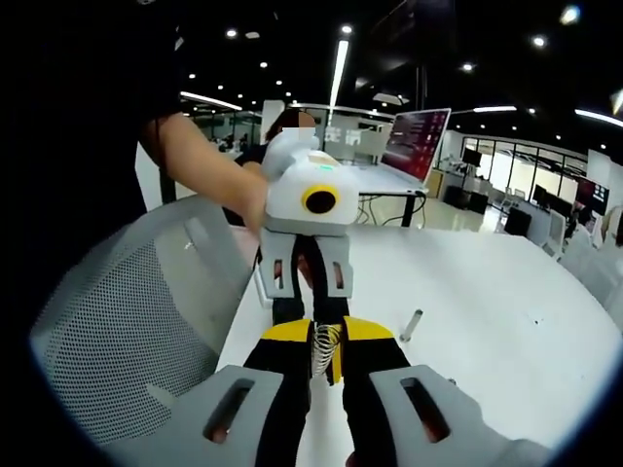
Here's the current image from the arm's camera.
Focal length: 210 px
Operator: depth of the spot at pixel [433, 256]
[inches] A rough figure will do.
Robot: 19 inches
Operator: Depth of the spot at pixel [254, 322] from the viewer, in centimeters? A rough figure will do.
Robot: 26 centimeters
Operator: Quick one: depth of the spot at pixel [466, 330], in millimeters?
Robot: 249 millimeters
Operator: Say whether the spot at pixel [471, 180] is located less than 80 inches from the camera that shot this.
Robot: Nope
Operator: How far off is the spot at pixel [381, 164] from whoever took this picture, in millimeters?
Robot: 768 millimeters
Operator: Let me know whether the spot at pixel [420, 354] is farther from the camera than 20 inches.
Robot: Nope
